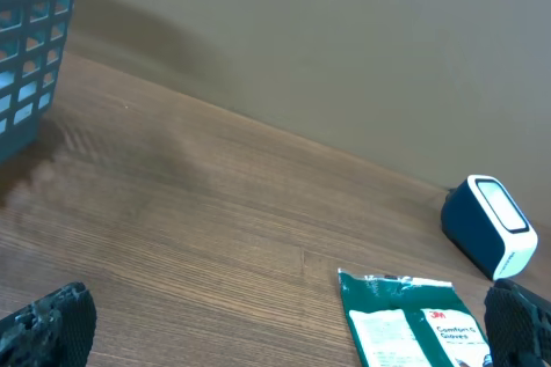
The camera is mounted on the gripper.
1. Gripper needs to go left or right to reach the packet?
Right
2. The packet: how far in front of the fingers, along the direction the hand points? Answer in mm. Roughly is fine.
173 mm
